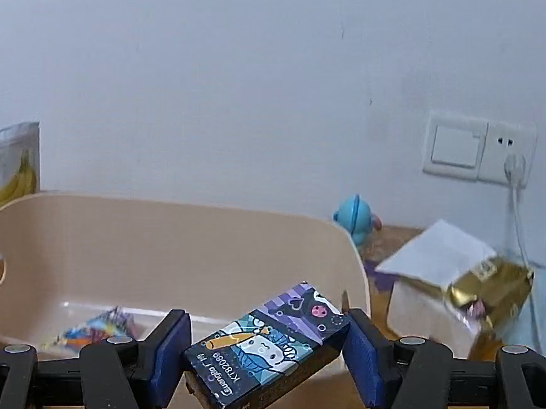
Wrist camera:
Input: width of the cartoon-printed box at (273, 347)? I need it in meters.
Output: ~0.025 m
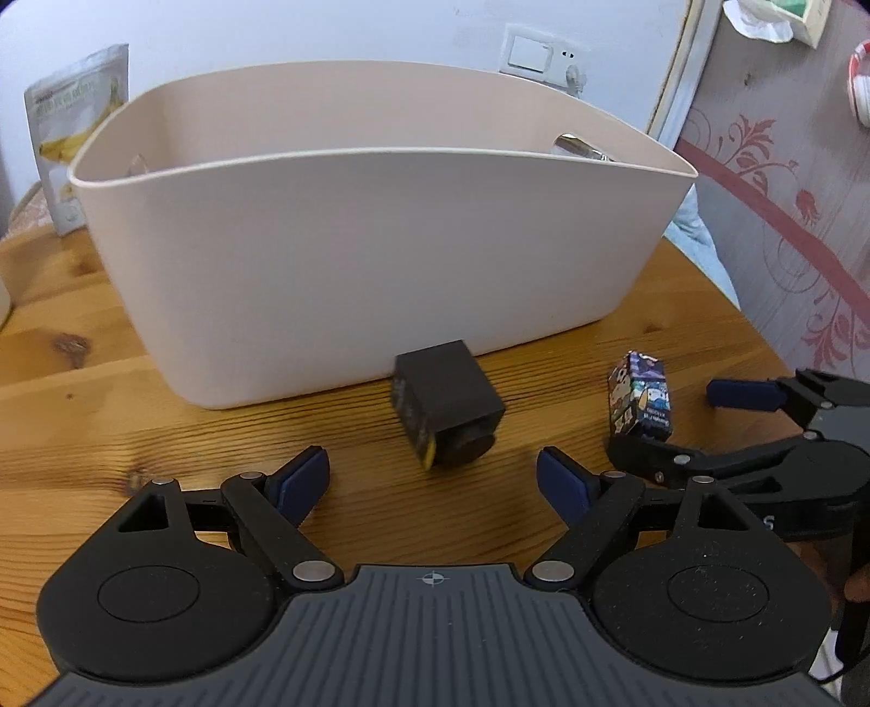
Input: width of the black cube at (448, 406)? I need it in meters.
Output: ~0.041 m
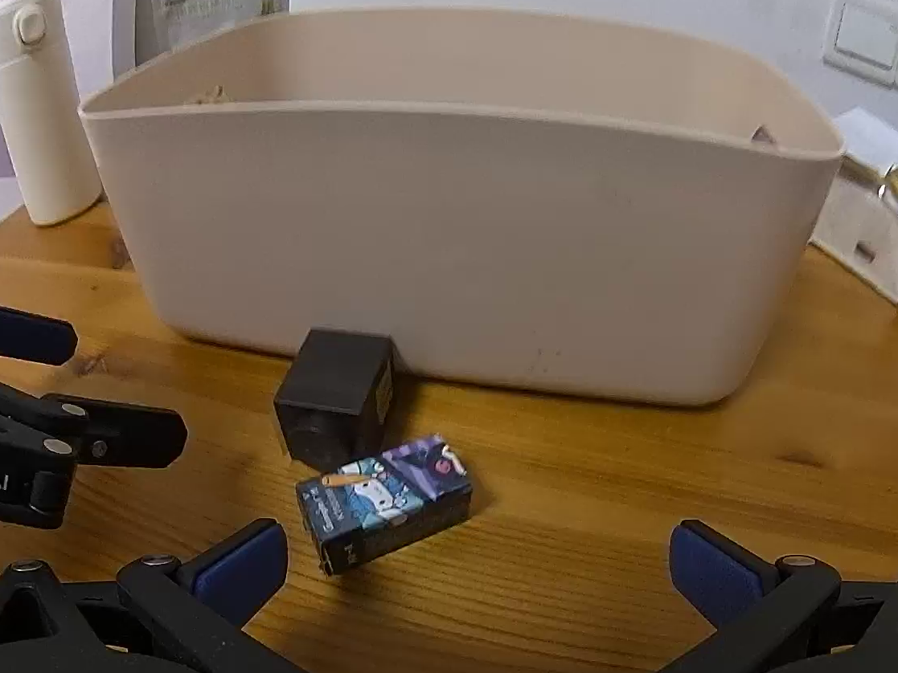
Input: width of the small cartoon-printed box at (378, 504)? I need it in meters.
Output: ~0.030 m
